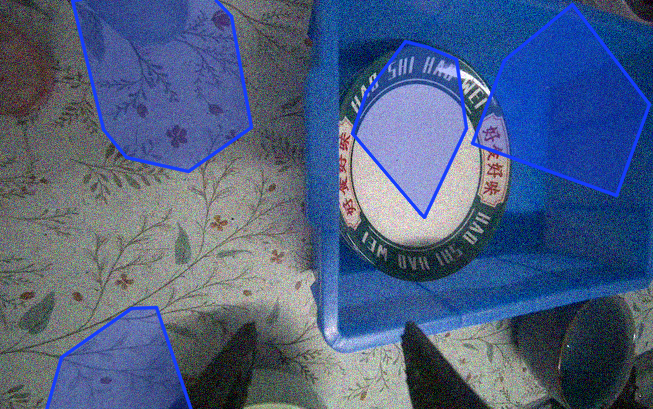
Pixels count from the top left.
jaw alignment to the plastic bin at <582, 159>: right: 13 in, up: 0 in
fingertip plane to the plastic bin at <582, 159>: 8 in
